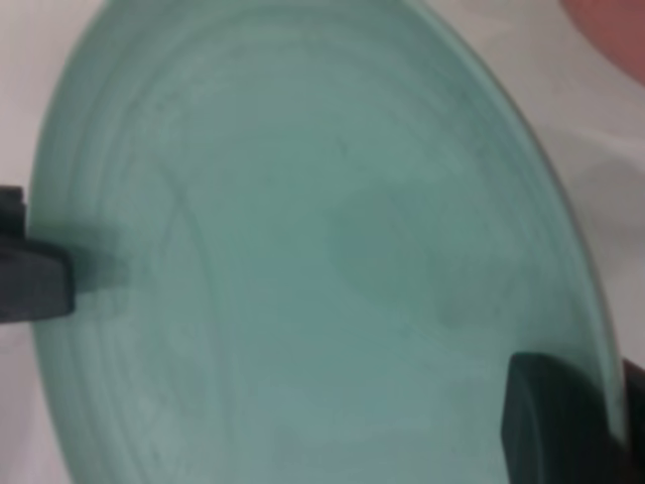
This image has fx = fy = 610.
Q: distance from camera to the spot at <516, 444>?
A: 4.2 inches
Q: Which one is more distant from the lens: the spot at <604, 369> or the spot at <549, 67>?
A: The spot at <549, 67>
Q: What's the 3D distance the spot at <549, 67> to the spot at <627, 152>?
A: 1.9 inches
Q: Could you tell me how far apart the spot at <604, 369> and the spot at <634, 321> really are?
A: 4.4 inches
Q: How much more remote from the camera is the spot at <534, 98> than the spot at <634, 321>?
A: 1.3 inches
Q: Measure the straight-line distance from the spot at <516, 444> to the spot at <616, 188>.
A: 6.0 inches
